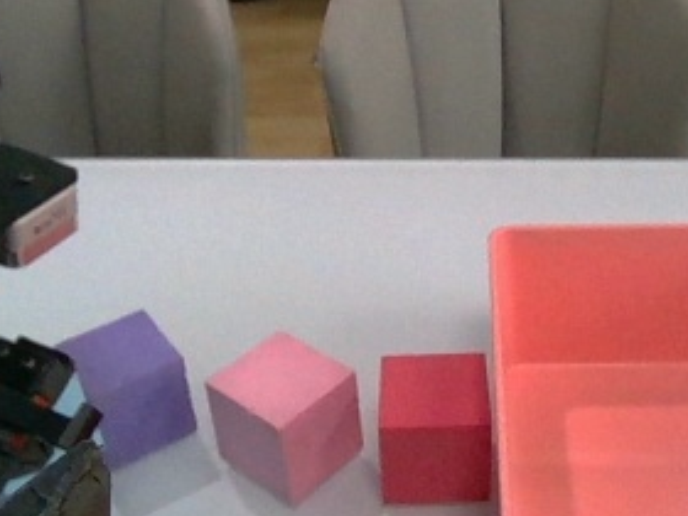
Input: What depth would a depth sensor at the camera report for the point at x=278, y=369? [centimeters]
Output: ~56.4 cm
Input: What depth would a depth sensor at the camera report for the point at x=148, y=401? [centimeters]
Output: ~58.4 cm
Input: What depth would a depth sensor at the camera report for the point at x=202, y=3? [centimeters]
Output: ~111.1 cm
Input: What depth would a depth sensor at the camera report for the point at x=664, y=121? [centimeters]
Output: ~110.1 cm
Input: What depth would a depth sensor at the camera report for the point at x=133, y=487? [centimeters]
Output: ~58.5 cm
